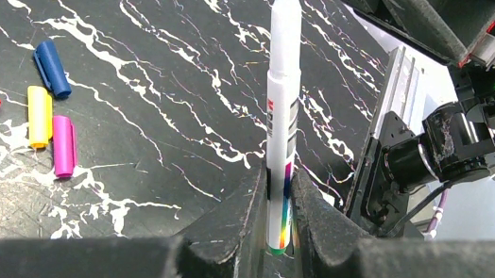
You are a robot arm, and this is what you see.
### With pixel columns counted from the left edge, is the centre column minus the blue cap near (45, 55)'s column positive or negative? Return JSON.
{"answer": "positive"}

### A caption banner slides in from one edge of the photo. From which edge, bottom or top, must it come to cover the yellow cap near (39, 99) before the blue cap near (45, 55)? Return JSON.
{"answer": "bottom"}

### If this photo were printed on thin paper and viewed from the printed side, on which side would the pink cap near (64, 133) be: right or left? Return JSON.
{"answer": "left"}

